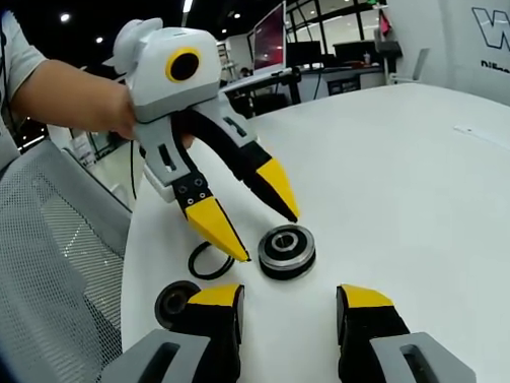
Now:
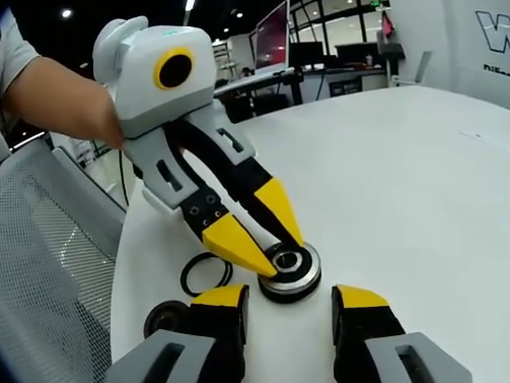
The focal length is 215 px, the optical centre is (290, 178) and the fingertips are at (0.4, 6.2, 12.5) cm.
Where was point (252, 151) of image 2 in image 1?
[255, 137]
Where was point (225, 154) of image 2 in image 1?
[230, 138]
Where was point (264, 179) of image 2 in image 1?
[265, 159]
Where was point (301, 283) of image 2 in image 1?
[296, 261]
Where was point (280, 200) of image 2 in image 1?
[280, 178]
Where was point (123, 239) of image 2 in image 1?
[131, 229]
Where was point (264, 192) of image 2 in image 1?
[265, 170]
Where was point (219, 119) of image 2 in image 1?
[224, 109]
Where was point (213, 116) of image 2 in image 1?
[219, 106]
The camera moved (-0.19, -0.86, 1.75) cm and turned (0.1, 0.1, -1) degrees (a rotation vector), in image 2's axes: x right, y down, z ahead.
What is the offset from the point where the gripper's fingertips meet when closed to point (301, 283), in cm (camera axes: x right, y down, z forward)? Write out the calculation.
In image 1: (296, 261)
Lens distortion: too large to triangulate
Depth ≈ 11.7 cm
Right of the camera ≈ 0.7 cm
Down from the camera ≈ 6.2 cm
From the fingertips = (right, down, depth) − fingertips = (0.7, 6.2, 11.7) − (0.4, 6.2, 12.5) = (0.3, 0.0, -0.8) cm
Would closing now pinch that exact spot? yes
